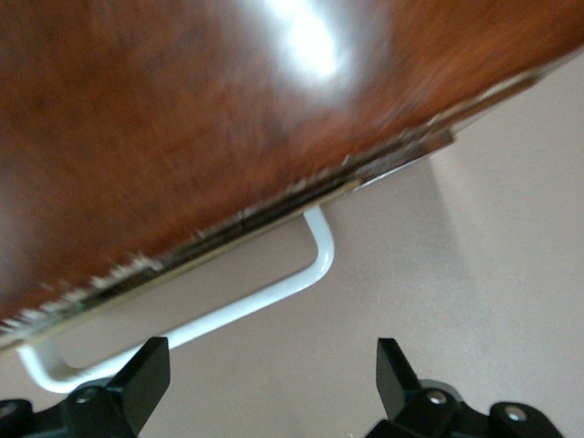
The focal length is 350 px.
Along the gripper's pointing direction, the white U-shaped handle at pixel (274, 297) lies ahead of the fingertips by 148 millimetres.
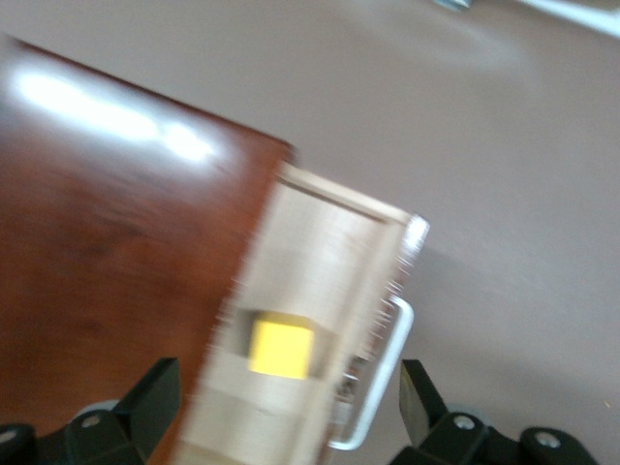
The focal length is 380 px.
Along the gripper's pointing direction, the block at pixel (282, 350) lies ahead of the fingertips by 190 millimetres.
